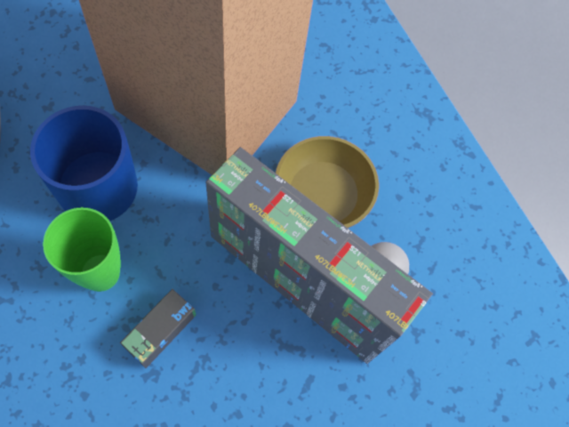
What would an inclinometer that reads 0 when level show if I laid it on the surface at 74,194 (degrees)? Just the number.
90

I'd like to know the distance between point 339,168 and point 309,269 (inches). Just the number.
6.5

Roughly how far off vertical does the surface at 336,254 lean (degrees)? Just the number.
90

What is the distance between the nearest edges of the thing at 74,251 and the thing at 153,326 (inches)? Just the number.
1.6

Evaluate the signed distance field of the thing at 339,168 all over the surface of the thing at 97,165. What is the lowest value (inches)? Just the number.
4.7

